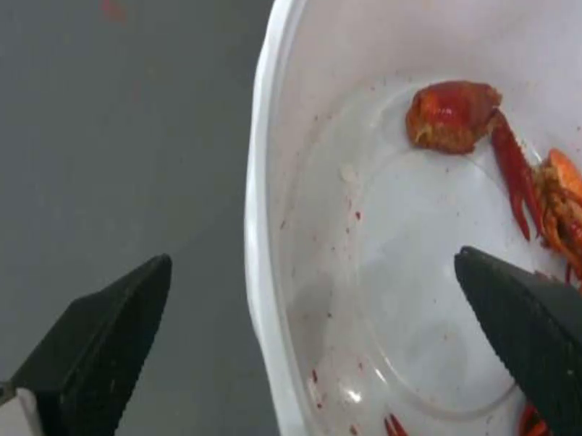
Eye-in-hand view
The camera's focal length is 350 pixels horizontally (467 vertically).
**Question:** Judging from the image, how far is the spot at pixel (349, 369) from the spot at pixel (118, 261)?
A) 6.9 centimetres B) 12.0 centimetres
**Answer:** B) 12.0 centimetres

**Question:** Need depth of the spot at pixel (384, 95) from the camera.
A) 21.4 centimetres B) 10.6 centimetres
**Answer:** A) 21.4 centimetres

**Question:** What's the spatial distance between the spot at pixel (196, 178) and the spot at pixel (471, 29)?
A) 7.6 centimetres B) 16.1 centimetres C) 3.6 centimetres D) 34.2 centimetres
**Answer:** B) 16.1 centimetres

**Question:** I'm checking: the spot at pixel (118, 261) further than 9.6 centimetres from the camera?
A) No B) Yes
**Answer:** B) Yes

